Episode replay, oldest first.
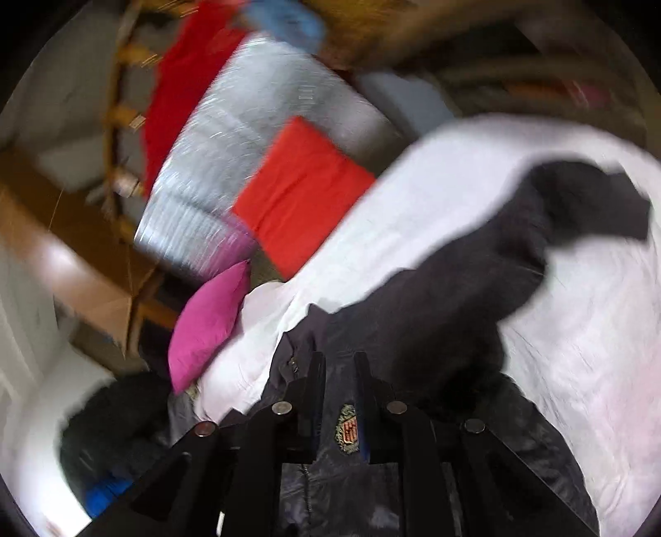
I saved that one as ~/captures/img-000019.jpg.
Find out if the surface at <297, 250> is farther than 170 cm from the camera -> no
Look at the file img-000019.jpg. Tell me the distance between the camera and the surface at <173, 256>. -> 90.0 cm
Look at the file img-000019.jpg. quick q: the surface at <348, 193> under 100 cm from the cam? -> yes
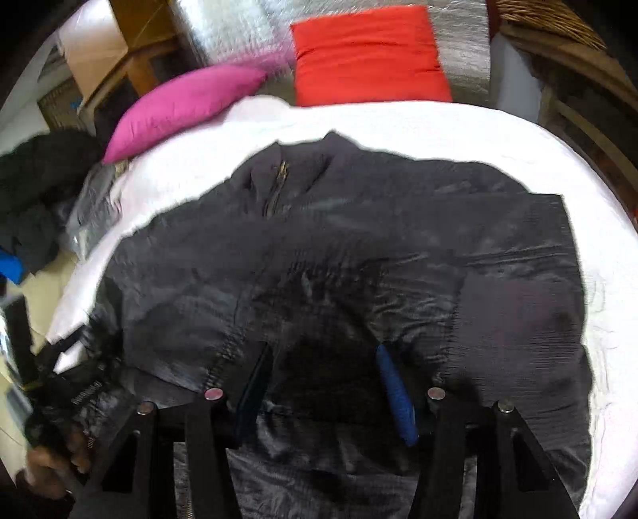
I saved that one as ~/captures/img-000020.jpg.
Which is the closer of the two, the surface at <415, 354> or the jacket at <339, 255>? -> the surface at <415, 354>
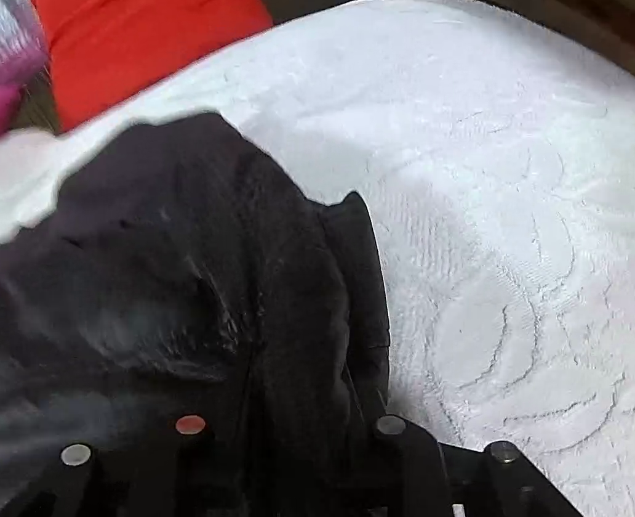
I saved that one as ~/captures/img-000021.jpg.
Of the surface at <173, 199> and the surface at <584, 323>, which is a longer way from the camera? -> the surface at <173, 199>
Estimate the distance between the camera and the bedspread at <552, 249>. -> 15.2 cm
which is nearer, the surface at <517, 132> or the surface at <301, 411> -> the surface at <301, 411>
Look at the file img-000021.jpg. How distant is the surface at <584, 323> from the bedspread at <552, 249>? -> 3.9 cm
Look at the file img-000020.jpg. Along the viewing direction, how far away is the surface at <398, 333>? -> 12.2 cm
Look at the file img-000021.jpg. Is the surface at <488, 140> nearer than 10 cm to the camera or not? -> no
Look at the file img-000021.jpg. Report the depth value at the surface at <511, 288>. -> 14.9 cm
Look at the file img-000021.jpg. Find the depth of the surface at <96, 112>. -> 47.9 cm
